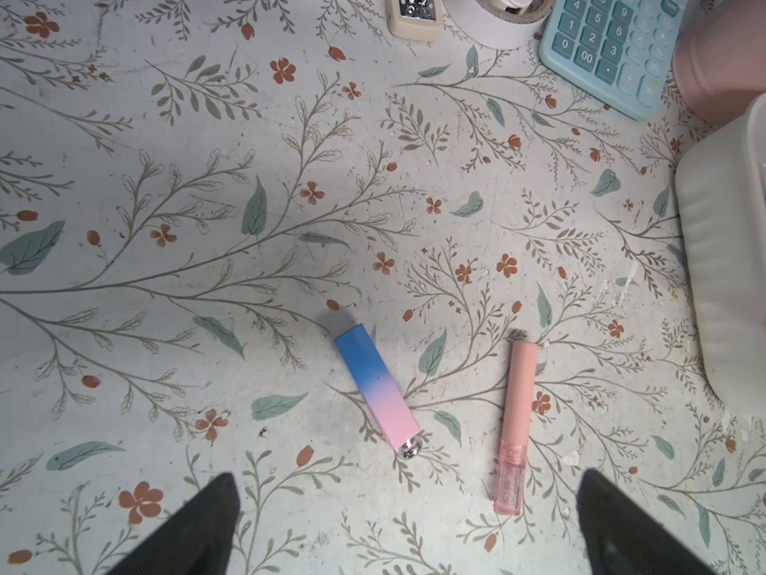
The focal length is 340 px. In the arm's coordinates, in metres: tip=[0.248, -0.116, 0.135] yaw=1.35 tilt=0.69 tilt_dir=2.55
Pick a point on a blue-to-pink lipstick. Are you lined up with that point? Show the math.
Blue-to-pink lipstick: at (377, 391)
Going straight down, the gripper lands at: (348, 416)
Gap right in the picture ≈ 0.013 m
Gap up in the picture ≈ 0.015 m
Picture right, in the arm's axes = (cos(yaw), sin(yaw)) = (cos(1.35), sin(1.35)) = (0.219, 0.976)
Picture up, in the arm's axes = (-sin(yaw), cos(yaw)) = (-0.976, 0.219)
Move = gap right × picture right + gap up × picture up = 0.013 × (0.219, 0.976) + 0.015 × (-0.976, 0.219) = (-0.012, 0.016) m
Goal = tip + move = (0.248, -0.116) + (-0.012, 0.016) = (0.236, -0.100) m
Length of the move = √((-0.012)² + 0.016²) = 0.02000 m
Lined up (within 0.02 m)? 0.02000 ≥ 0.02, so no
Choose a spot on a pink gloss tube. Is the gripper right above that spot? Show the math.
Pink gloss tube: at (514, 424)
Going straight down, the gripper lands at: (348, 416)
Gap right in the picture ≈ 0.108 m
Gap up in the picture ≈ -0.007 m
Picture right, in the arm's axes = (cos(yaw), sin(yaw)) = (cos(1.35), sin(1.35)) = (0.219, 0.976)
Picture up, in the arm's axes = (-sin(yaw), cos(yaw)) = (-0.976, 0.219)
Move = gap right × picture right + gap up × picture up = 0.108 × (0.219, 0.976) + (-0.007) × (-0.976, 0.219) = (0.030, 0.104) m
Goal = tip + move = (0.248, -0.116) + (0.030, 0.104) = (0.278, -0.012) m
Length of the move = √(0.030² + 0.104²) = 0.108 m
Lined up (within 0.02 m)? 0.108 ≥ 0.02, so no
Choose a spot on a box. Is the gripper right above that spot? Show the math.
Box: at (732, 284)
Going straight down, the gripper lands at: (348, 416)
Gap right in the picture ≈ 0.266 m
Gap up in the picture ≈ 0.081 m
Picture right, in the arm's axes = (cos(yaw), sin(yaw)) = (cos(1.35), sin(1.35)) = (0.219, 0.976)
Picture up, in the arm's axes = (-sin(yaw), cos(yaw)) = (-0.976, 0.219)
Move = gap right × picture right + gap up × picture up = 0.266 × (0.219, 0.976) + 0.081 × (-0.976, 0.219) = (-0.021, 0.277) m
Goal = tip + move = (0.248, -0.116) + (-0.021, 0.277) = (0.227, 0.161) m
Length of the move = √((-0.021)² + 0.277²) = 0.278 m
Lined up (within 0.02 m)? 0.278 ≥ 0.02, so no
